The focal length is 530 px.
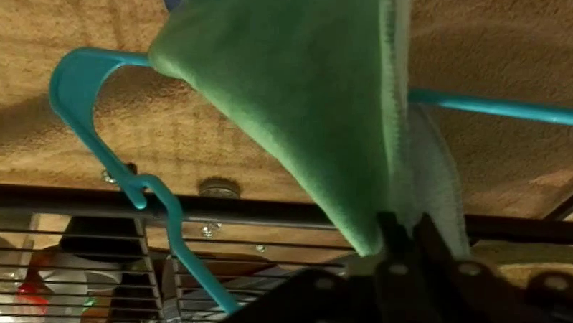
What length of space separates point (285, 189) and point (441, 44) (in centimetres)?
23.9

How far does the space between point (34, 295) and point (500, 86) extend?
599 millimetres

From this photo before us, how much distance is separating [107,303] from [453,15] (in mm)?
614

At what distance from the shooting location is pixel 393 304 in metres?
0.104

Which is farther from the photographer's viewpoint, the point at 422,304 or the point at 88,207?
the point at 88,207

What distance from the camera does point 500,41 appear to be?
0.364 m

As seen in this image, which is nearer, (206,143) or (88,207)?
(88,207)

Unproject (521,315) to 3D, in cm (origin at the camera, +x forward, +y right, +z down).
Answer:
(9.8, 4.5, 3.0)

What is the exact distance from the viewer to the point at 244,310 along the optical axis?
0.109 meters

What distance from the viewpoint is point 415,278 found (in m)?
0.122

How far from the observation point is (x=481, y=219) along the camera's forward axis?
304 millimetres

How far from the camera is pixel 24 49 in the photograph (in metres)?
0.379

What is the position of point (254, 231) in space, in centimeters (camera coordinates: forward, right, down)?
(63.2, -3.8, 8.5)

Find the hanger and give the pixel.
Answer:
(559,115)

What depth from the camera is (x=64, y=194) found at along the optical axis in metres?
0.278

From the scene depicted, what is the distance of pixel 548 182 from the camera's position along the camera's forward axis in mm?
525

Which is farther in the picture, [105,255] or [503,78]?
[105,255]

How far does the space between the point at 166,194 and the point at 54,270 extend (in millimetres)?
484
